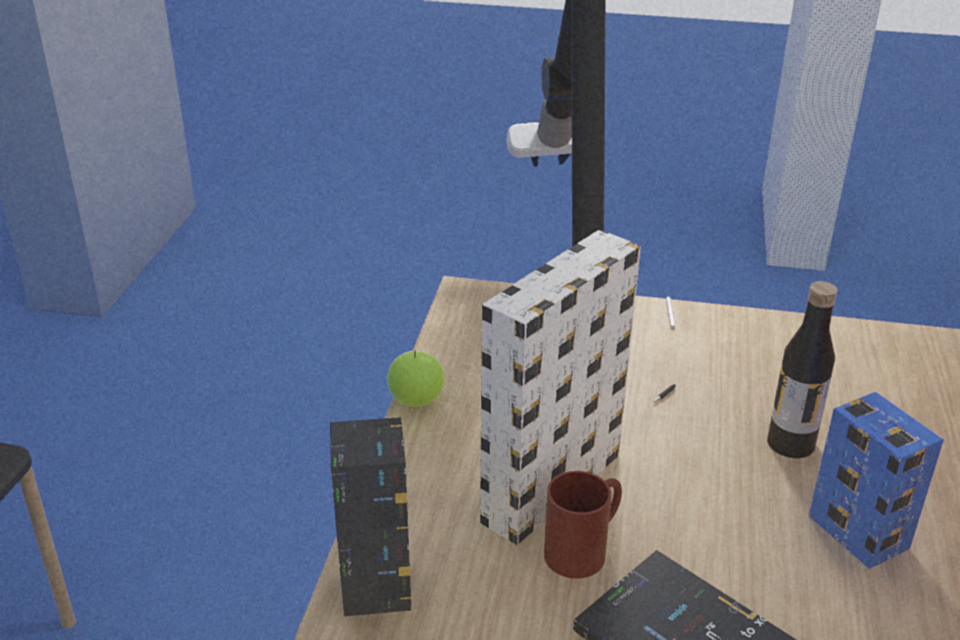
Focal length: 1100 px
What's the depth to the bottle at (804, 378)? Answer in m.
1.3
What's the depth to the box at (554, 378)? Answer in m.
1.2
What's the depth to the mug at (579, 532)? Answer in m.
1.2
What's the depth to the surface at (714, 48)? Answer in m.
5.2
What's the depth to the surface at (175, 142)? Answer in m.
3.6
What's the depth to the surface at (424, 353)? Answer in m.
1.4
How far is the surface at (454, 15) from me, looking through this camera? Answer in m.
5.6
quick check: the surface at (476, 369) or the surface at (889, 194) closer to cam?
surface at (476, 369)
